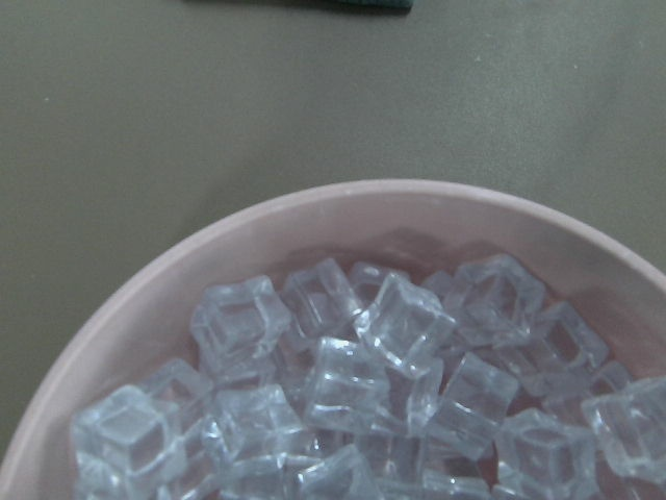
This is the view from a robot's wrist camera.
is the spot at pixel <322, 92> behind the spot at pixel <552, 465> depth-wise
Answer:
yep
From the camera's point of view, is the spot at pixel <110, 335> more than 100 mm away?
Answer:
yep
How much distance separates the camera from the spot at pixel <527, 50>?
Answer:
235 mm
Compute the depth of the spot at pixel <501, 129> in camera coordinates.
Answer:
229 mm
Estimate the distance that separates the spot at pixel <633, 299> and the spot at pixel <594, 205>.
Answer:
106 mm
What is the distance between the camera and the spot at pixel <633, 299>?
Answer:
130 mm
